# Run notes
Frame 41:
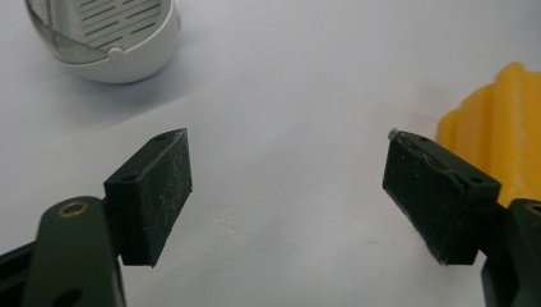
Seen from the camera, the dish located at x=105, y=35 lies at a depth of 193 mm.
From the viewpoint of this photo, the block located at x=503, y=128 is 153 mm away.
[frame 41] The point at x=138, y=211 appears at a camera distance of 72 mm.
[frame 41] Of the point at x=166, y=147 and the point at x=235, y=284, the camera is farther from the point at x=235, y=284.
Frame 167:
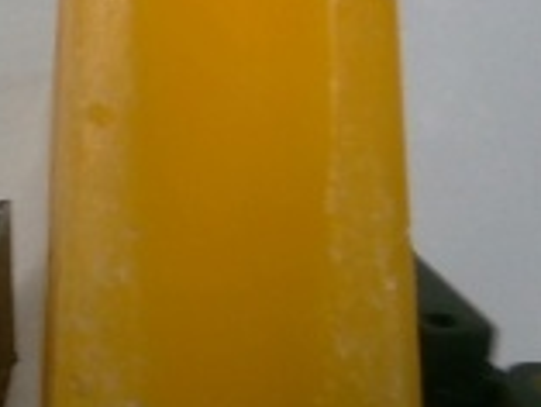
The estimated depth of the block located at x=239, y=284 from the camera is 74 mm.
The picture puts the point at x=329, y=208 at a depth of 79 mm.
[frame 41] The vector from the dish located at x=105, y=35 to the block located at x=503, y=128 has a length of 258 mm.
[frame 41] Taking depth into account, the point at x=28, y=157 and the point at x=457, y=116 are 302 mm apart.
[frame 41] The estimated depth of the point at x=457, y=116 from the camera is 209 mm.
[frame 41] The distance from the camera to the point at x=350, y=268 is 169 mm.
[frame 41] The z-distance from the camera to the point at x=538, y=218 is 65 mm.
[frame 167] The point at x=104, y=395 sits 68 mm from the camera.
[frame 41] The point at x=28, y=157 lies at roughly 176 mm from the camera.
